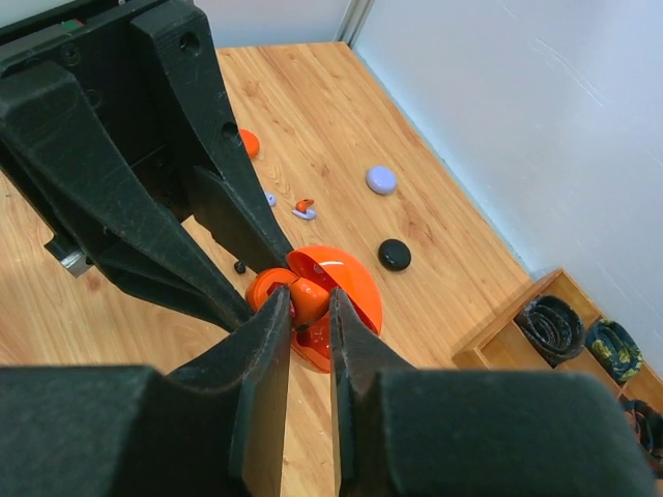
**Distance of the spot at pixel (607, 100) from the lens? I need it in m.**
0.542m.

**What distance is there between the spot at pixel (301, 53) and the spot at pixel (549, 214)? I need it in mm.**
529mm.

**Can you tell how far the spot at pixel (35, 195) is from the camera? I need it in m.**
0.141m.

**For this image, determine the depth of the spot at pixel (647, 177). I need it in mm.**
534mm.

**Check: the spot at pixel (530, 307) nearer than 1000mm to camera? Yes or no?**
Yes.

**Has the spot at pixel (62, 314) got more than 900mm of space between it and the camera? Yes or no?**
No.

